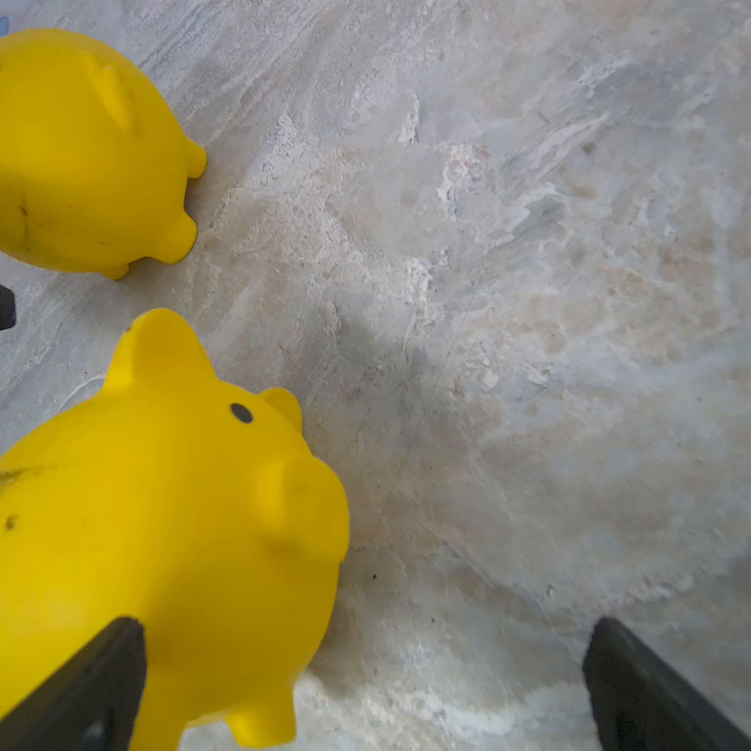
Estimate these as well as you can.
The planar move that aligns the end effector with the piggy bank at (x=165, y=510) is 5 cm left and 1 cm up.
